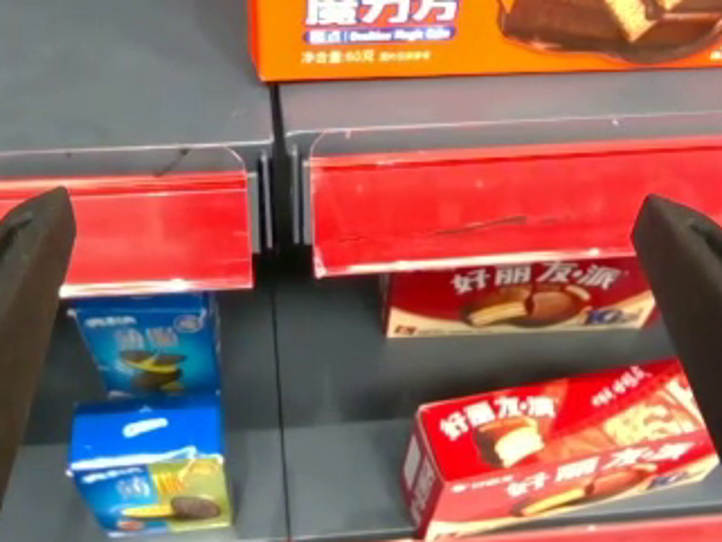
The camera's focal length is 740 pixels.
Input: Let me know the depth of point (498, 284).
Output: 62 cm
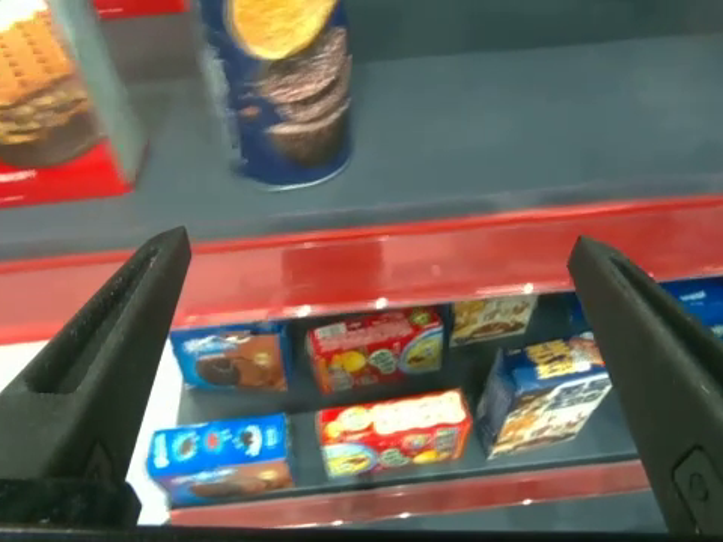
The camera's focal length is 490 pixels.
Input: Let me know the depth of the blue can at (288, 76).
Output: 19 cm
